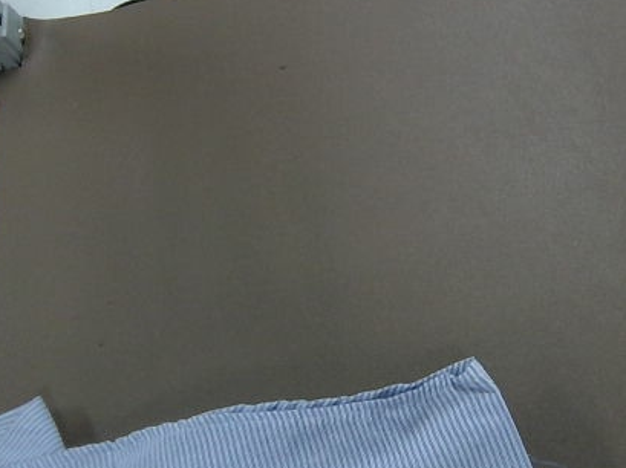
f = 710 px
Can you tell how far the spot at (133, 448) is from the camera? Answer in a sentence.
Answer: The camera is separated from the spot at (133, 448) by 13.0 inches.
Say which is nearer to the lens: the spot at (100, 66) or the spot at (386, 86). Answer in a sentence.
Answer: Of the spot at (100, 66) and the spot at (386, 86), the camera is closer to the spot at (386, 86).
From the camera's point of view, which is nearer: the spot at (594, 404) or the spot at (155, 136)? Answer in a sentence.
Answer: Depth-wise, of the spot at (594, 404) and the spot at (155, 136), the nearer is the spot at (594, 404).
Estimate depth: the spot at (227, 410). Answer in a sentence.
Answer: The photo places the spot at (227, 410) at a depth of 12.8 inches.
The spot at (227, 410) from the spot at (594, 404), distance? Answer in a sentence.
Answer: As the crow flies, the spot at (227, 410) to the spot at (594, 404) is 6.3 inches.
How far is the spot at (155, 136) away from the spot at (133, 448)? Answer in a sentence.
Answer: Going straight from the spot at (155, 136) to the spot at (133, 448) covers 6.6 inches.
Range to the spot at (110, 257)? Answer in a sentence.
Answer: The camera is separated from the spot at (110, 257) by 14.9 inches.
